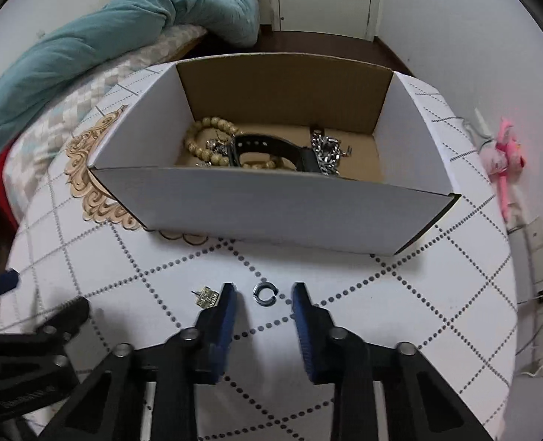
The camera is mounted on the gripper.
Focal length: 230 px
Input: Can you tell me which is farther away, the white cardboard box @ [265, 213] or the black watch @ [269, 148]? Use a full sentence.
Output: Between the white cardboard box @ [265, 213] and the black watch @ [269, 148], the object deeper in the scene is the black watch.
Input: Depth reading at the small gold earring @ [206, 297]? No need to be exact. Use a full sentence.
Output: The photo places the small gold earring @ [206, 297] at a depth of 13 cm.
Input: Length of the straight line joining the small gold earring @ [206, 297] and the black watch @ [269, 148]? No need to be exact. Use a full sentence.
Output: In the real scene, the small gold earring @ [206, 297] and the black watch @ [269, 148] are separated by 11 cm, point to point.
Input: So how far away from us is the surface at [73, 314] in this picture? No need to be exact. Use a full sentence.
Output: The distance from the camera to the surface at [73, 314] comes out to 9 cm.
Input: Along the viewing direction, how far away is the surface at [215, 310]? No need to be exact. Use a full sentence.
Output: Relative to the camera, the surface at [215, 310] sits at a depth of 9 cm.
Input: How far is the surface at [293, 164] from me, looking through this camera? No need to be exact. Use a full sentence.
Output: The surface at [293, 164] lies at roughly 16 cm from the camera.
